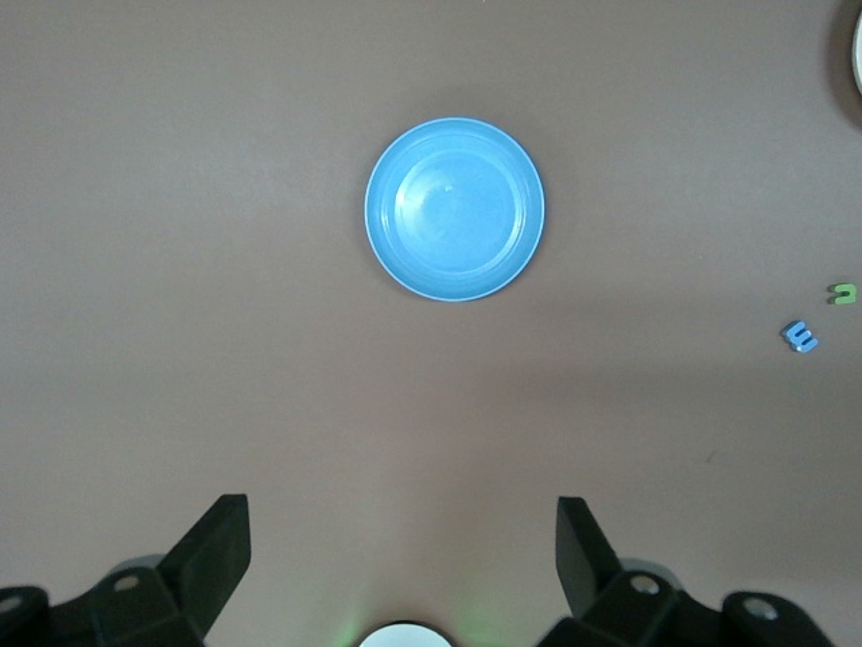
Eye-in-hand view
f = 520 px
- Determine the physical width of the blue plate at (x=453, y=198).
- 20 cm
